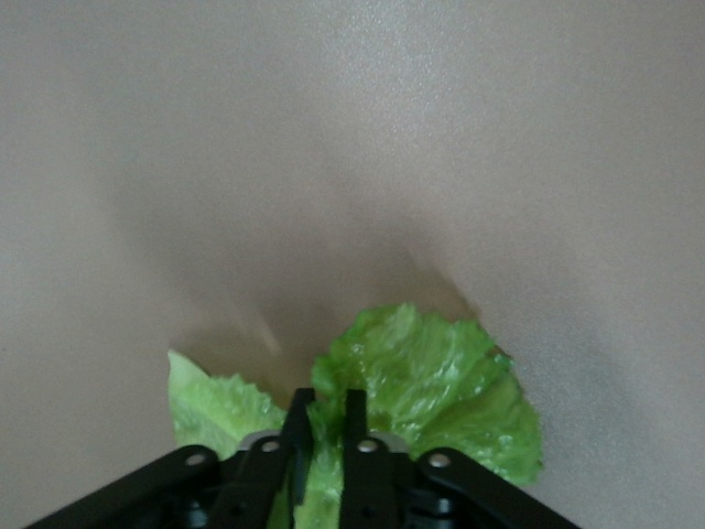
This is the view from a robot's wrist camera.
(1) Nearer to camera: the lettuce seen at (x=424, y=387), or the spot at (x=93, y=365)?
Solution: the lettuce seen at (x=424, y=387)
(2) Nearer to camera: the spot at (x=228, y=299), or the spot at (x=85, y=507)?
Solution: the spot at (x=85, y=507)
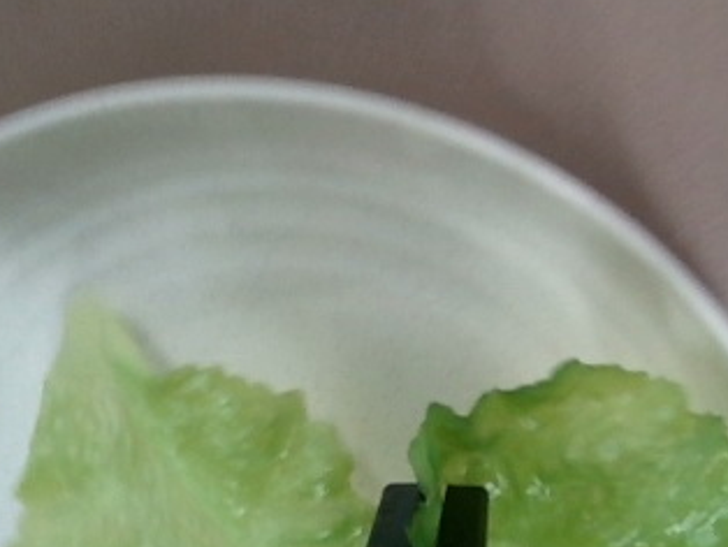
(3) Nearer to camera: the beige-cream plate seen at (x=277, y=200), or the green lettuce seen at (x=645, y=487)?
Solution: the green lettuce
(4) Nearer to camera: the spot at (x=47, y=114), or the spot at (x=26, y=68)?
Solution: the spot at (x=47, y=114)
